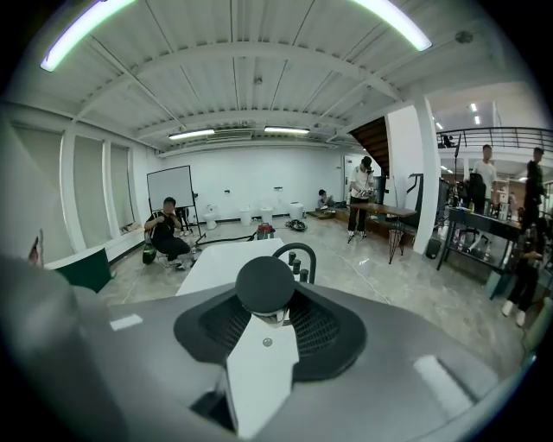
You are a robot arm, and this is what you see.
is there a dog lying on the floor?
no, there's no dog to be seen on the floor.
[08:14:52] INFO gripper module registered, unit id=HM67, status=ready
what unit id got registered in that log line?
the unit id is HM67.
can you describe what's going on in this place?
it's a wide fisheye view of a bright indoor workspace with white walls, a white ribbed ceiling and long lights. a few people are around, one sitting low on the left and others standing near tables on the right. grey and black robot hardware fills the bottom of the view.
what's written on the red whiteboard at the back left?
the board at the back left is white with a dark frame, not red, and no writing can be made out on it.
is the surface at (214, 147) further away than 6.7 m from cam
No.
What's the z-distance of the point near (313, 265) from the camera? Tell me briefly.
Maybe 0.54 m.
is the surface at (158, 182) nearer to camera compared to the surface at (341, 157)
Yes.
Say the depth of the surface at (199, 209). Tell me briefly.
Somewhere near 4.42 m.
